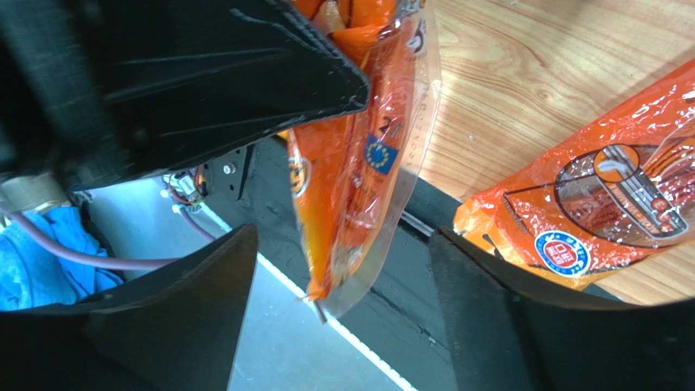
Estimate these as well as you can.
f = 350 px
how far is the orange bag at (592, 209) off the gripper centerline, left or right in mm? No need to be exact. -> 114 mm right.
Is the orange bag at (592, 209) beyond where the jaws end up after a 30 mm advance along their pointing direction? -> No.
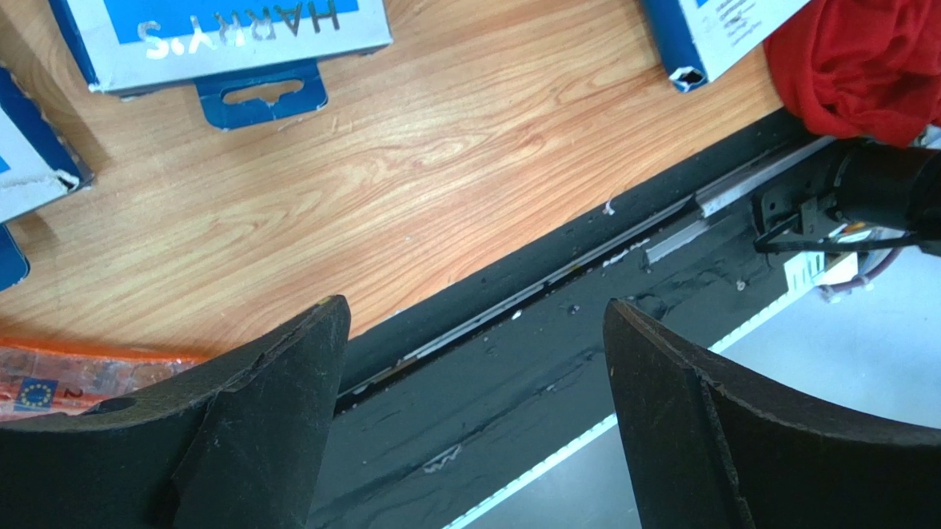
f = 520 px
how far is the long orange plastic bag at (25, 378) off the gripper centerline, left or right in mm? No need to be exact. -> 186 mm left.
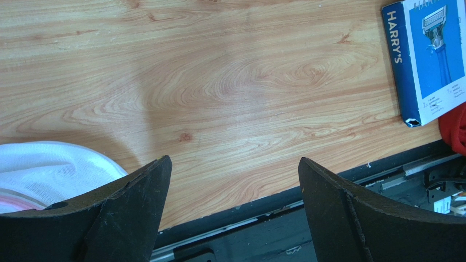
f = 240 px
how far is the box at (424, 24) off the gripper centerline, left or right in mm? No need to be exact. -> 268 mm right.
